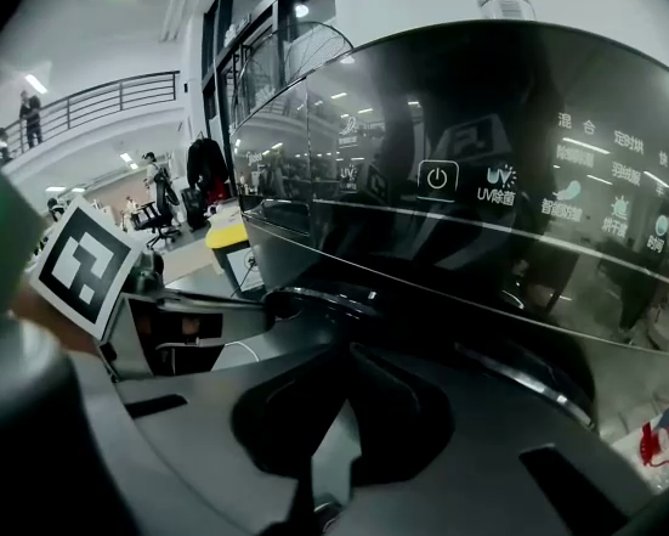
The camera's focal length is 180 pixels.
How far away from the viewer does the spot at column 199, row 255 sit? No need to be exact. 188 centimeters from the camera.
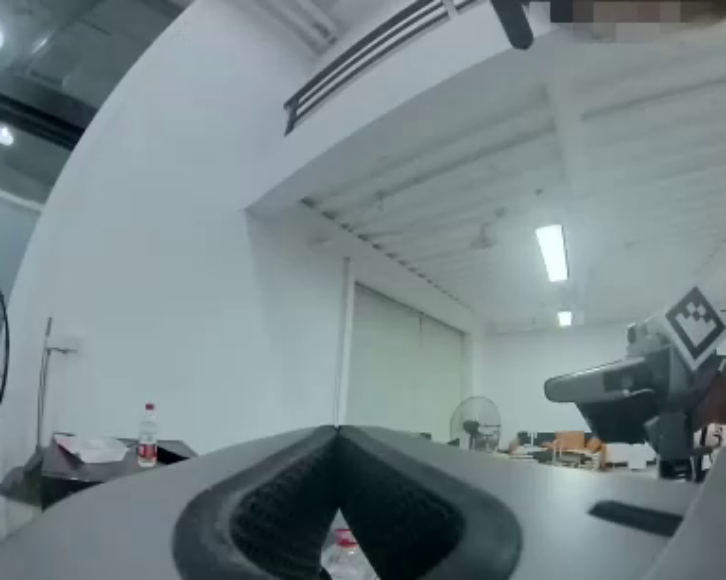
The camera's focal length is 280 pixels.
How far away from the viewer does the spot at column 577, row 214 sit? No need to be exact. 192 centimeters from the camera.
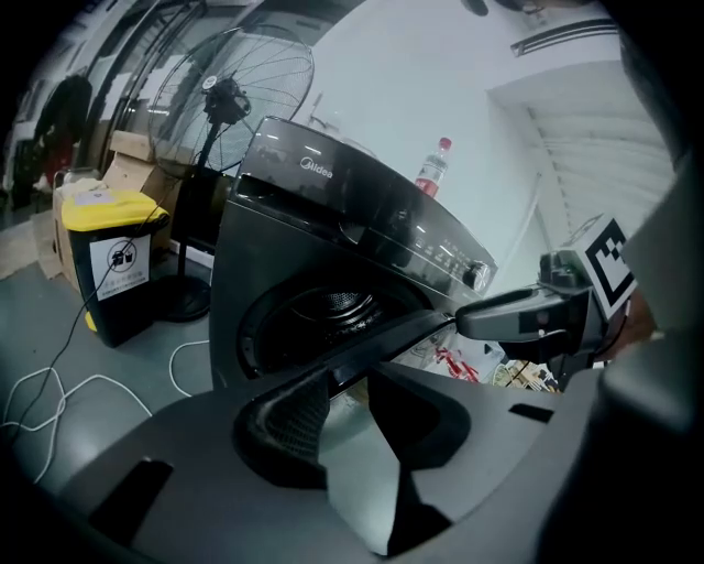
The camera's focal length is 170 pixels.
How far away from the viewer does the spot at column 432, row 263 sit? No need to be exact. 28 centimeters from the camera.
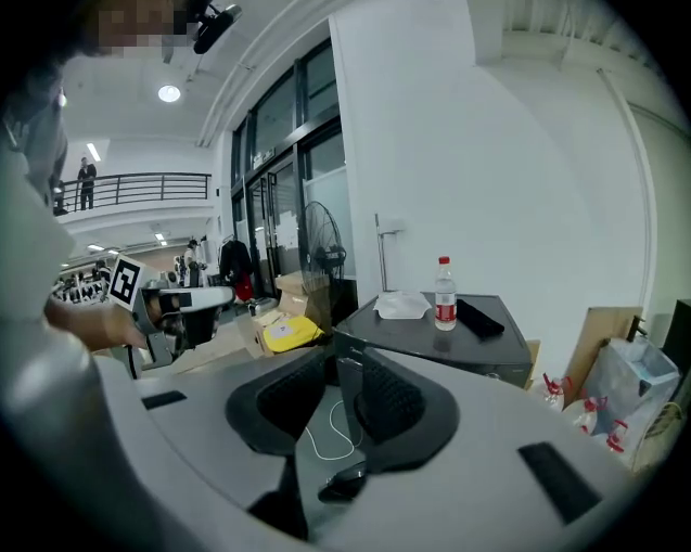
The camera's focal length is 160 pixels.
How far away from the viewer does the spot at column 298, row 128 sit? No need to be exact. 158 centimeters from the camera.
